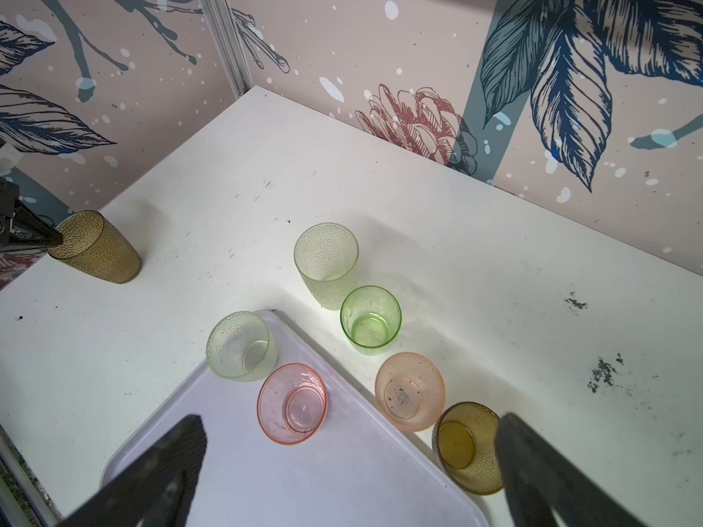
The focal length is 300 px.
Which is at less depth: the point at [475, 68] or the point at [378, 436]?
The point at [378, 436].
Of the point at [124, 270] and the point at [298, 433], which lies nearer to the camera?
The point at [298, 433].
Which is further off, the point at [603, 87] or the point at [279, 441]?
The point at [603, 87].
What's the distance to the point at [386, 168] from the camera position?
570 mm.
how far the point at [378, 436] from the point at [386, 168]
424 mm.
